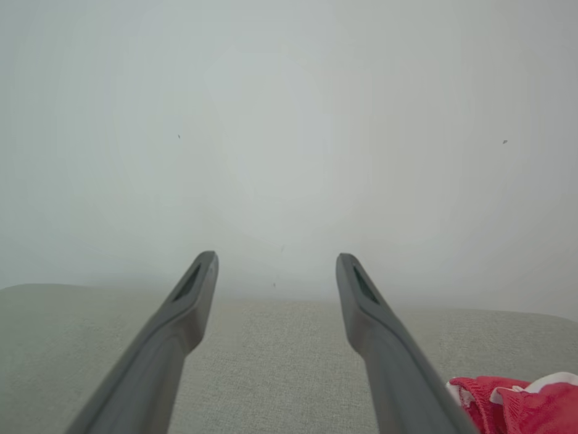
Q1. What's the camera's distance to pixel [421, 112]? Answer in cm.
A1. 50.0 centimeters

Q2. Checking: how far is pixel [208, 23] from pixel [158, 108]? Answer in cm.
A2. 17.8 centimeters

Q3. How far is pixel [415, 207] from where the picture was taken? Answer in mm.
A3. 551 millimeters

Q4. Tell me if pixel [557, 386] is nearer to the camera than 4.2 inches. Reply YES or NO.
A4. NO

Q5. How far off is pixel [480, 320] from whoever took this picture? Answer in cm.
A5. 39.8 centimeters

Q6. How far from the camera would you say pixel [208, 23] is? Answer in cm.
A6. 52.7 centimeters

